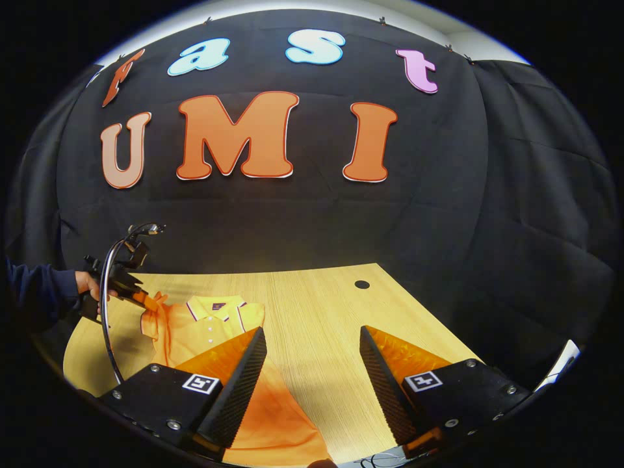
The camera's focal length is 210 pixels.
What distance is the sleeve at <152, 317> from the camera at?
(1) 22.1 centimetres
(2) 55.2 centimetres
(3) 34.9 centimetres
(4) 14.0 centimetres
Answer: (3)
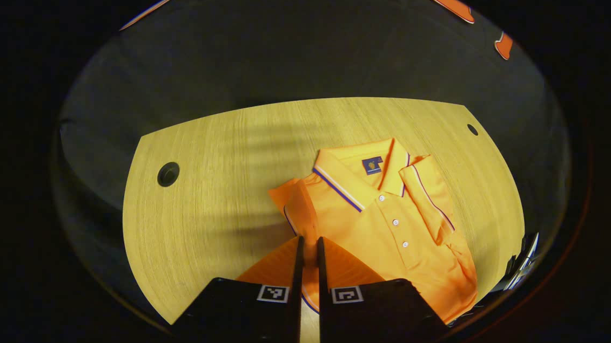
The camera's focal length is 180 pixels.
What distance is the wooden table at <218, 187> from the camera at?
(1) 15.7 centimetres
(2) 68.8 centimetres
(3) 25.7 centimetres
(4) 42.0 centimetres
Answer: (3)
